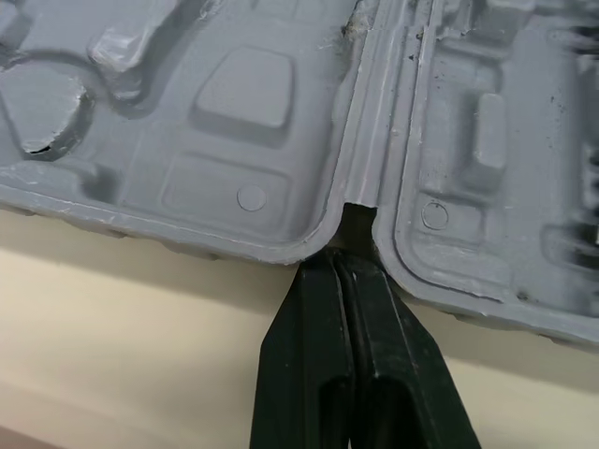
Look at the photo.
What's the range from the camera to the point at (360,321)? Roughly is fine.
6 cm.
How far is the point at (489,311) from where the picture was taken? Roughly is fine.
8 cm.
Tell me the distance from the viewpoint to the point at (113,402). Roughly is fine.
10 cm.
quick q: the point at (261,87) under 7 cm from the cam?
No.
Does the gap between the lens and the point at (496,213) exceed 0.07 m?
Yes.
